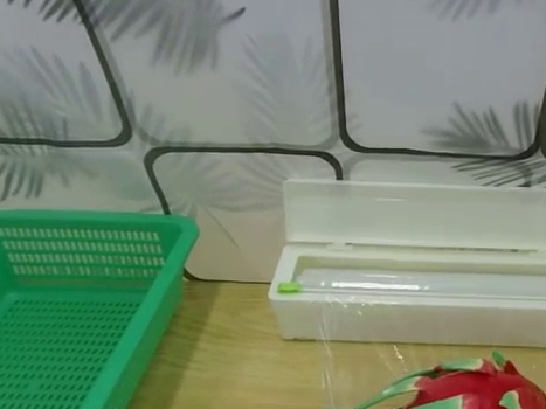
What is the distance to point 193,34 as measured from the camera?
0.51m

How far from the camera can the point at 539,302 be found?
49.8 centimetres

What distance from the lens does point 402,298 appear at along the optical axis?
20.79 inches

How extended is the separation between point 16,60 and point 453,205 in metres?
0.42

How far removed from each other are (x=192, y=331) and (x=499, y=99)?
1.356ft

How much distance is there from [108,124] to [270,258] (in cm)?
22.1

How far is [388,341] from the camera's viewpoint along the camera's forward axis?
0.53 meters

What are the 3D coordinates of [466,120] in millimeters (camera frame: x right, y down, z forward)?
(177, -90, 509)

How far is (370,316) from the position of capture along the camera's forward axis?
1.733 ft

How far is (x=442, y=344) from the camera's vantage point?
20.17 inches

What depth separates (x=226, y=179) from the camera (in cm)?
61.7

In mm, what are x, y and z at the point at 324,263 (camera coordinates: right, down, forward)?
(52, 67, 585)

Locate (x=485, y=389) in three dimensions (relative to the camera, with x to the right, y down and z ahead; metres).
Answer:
(0.161, 0.160, 0.404)

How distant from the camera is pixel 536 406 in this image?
1.318ft

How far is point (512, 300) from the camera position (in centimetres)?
50.5
